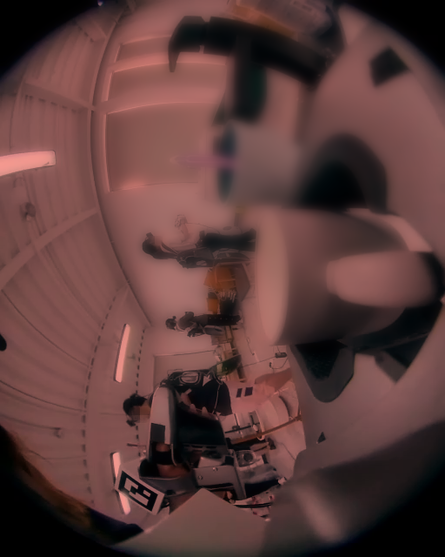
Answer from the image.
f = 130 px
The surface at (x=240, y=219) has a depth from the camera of 2.73 m.
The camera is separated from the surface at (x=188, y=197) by 2.39 m.
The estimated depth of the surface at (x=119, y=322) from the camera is 2.87 m.
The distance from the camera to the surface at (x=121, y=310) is 3.08 m.
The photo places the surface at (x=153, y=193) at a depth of 2.19 m.
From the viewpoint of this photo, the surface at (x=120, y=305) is 2.65 m away.
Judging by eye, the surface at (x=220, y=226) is 2.90 m from the camera.
